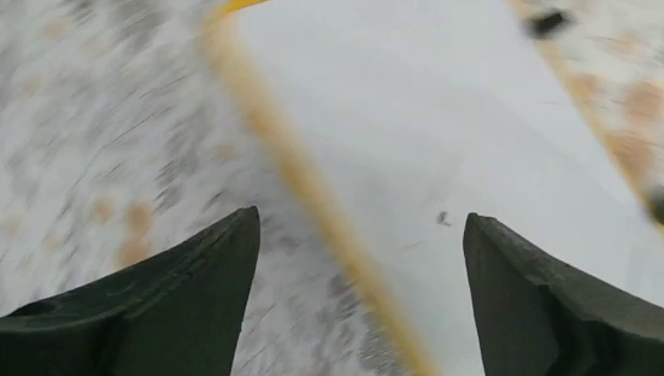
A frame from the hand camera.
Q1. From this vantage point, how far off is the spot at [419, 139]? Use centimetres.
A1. 25.4

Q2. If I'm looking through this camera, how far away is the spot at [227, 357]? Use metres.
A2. 0.127

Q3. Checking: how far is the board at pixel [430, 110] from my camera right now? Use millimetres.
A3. 263

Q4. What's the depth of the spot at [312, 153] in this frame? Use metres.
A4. 0.223

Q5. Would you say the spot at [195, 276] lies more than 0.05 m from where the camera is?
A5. yes

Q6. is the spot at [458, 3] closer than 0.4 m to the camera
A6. yes

